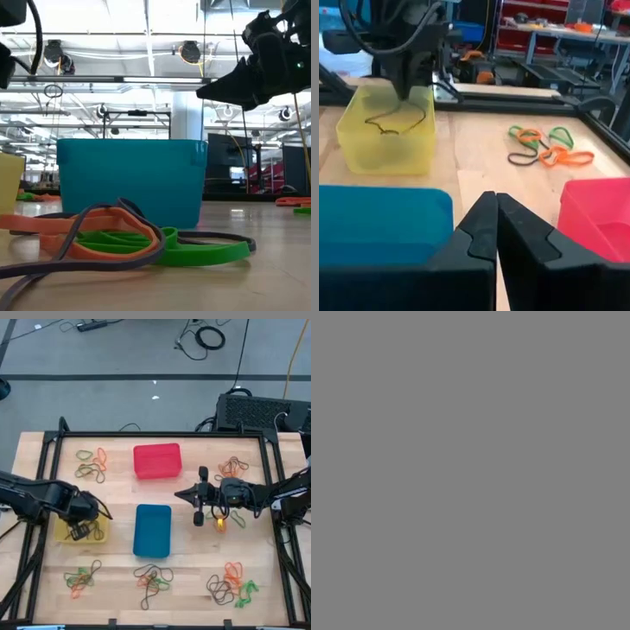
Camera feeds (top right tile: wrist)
sideways offset the yellow basket near (386, 136) vs gripper -> 11.4 cm left, approximately.
How much further along its pointing direction must the tool tip go to reach the level of the yellow basket near (386, 136)? -> Roughly 24.0 cm.
